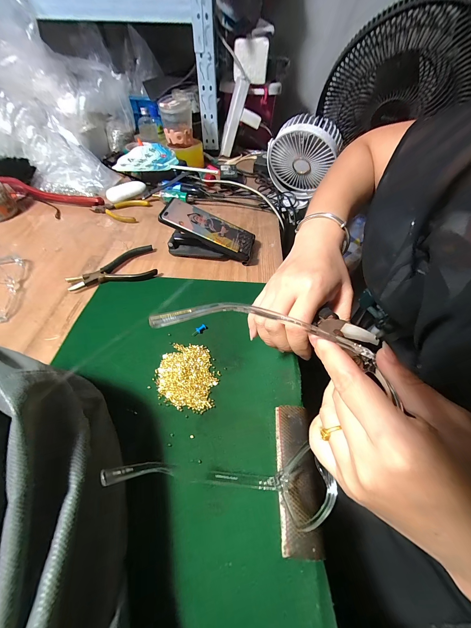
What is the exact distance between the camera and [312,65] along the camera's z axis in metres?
0.856

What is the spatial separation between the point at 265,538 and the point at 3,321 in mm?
423

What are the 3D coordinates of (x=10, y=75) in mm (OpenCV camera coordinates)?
(-546, -578, 546)

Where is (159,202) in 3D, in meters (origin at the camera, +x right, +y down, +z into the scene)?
(-0.179, -0.260, 0.531)

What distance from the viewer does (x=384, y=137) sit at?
0.271m

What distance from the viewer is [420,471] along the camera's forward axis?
0.097 m

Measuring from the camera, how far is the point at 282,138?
44.0 centimetres

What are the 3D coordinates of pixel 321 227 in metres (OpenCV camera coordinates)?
(0.085, -0.086, 0.227)

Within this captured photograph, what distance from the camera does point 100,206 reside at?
50.0 cm

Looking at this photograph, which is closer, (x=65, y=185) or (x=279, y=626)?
(x=279, y=626)

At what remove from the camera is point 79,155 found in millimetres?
511

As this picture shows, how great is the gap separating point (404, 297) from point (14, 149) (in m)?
0.876

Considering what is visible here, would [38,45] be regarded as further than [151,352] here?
Yes

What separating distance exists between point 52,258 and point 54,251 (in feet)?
0.059

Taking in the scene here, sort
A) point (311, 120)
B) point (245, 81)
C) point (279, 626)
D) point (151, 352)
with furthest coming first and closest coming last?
1. point (245, 81)
2. point (311, 120)
3. point (151, 352)
4. point (279, 626)

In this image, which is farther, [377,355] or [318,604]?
[318,604]

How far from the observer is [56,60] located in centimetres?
58.6

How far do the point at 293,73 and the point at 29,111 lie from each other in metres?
0.819

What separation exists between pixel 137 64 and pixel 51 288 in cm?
71.7

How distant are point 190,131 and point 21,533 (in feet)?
2.538

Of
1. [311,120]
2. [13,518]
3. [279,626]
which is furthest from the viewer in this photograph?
[311,120]

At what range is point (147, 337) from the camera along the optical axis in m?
0.310

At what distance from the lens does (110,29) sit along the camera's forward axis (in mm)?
581
